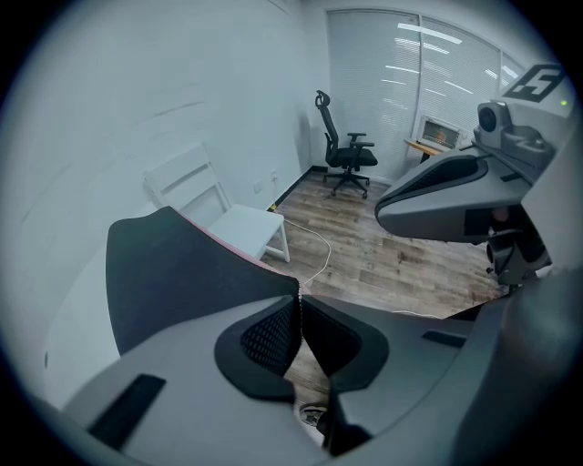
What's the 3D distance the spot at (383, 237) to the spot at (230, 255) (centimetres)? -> 124.9
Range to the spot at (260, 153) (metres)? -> 1.002
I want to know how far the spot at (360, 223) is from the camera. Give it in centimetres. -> 120.3
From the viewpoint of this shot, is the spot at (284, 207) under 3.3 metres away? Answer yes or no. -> yes
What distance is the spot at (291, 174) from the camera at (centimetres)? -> 152.0
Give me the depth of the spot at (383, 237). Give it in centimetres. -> 107.2
